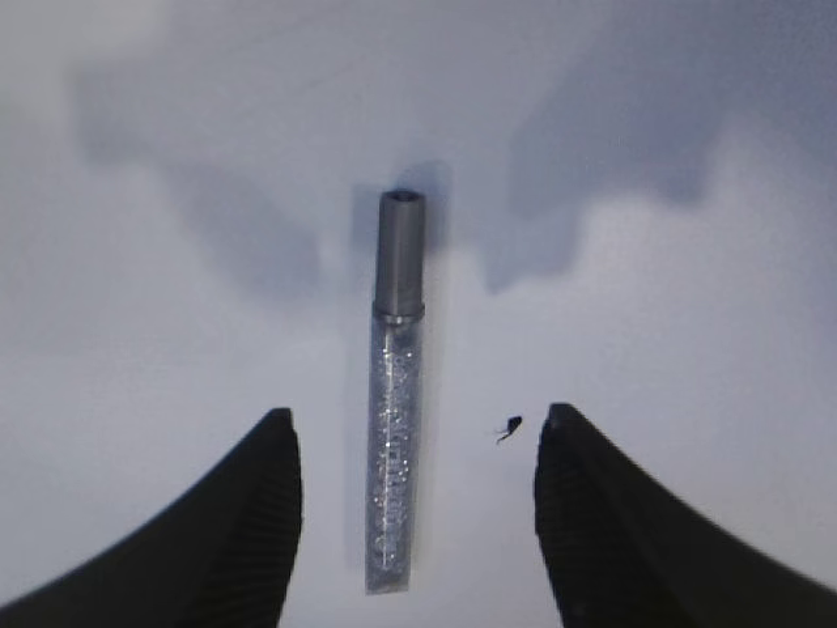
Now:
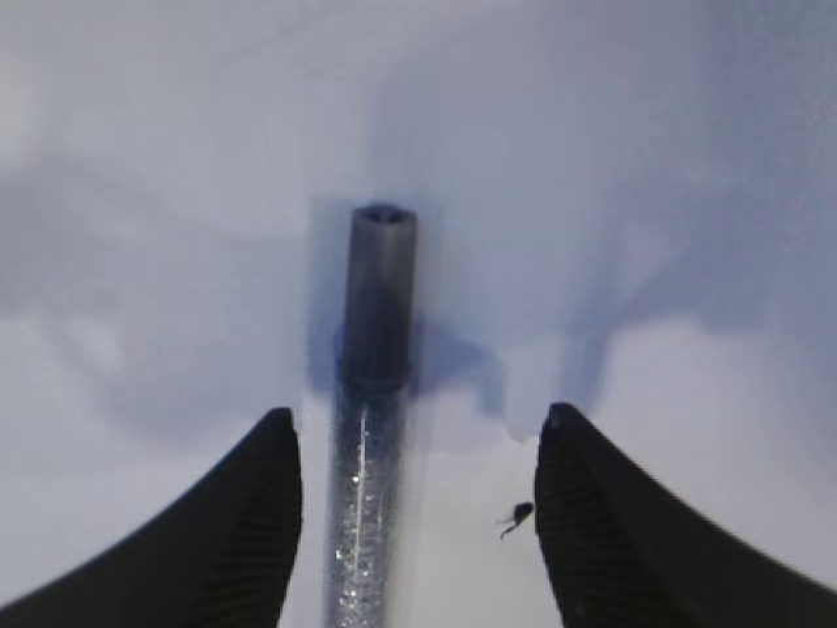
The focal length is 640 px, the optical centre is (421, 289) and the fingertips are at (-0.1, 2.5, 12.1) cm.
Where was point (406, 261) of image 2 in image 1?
[419, 227]
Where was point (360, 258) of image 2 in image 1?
[386, 227]
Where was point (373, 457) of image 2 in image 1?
[398, 371]
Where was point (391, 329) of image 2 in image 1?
[409, 277]
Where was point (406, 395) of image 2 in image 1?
[423, 328]
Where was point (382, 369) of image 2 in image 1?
[402, 309]
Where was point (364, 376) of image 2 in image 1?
[390, 313]
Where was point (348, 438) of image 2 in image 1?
[380, 359]
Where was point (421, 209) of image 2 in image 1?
[431, 190]
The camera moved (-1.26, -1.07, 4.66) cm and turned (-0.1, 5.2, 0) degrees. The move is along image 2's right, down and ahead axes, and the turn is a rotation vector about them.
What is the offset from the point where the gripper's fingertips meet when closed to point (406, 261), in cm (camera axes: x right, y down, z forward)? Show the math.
Match in image 1: (419, 227)
Lens distortion: small
Without the rotation = (419, 227) rotated by (0.1, -5.2, 0) degrees = (361, 226)
Shift in x = 361 − 406 = -45 px
Pixels from centre = 361 − 421 = -60 px
Depth = (focal length × move right − pixels from centre × move ahead) ÷ shift = (640 × (-1.26) − (-60) × 4.66) ÷ (-45) = (-806.4 − (-279.6)) ÷ (-45) = -526.8 ÷ (-45) = 11.7 cm
Right of the camera = (x − centre x) × depth ÷ focal length = (406 − 421) × 11.7 ÷ 640 = -0.3 cm
Down from the camera = (y − centre y) × depth ÷ focal length = (261 − 289) × 11.7 ÷ 640 = -0.5 cm
From the fingertips = (right, down, depth) − fingertips = (-0.3, -0.5, 11.7) − (-0.1, 2.5, 12.1) = (-0.2, -3.0, -0.4) cm
Between the fingers? no
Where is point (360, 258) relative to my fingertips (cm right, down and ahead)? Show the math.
Match in image 1: (386, 227)
Lens distortion: small
Without the rotation = (386, 227) rotated by (0.1, -5.2, 0) degrees = (327, 225)
Shift in x = 327 − 360 = -33 px
Pixels from centre = 327 − 421 = -94 px
Depth = (focal length × move right − pixels from centre × move ahead) ÷ shift = (640 × (-1.26) − (-94) × 4.66) ÷ (-33) = (-806.4 − (-438.04)) ÷ (-33) = -368.36 ÷ (-33) = 11.2 cm
Right of the camera = (x − centre x) × depth ÷ focal length = (360 − 421) × 11.2 ÷ 640 = -1.1 cm
Down from the camera = (y − centre y) × depth ÷ focal length = (258 − 289) × 11.2 ÷ 640 = -0.5 cm
From the fingertips = (right, down, depth) − fingertips = (-1.1, -0.5, 11.2) − (-0.1, 2.5, 12.1) = (-1.0, -3.0, -0.9) cm
Between the fingers? no
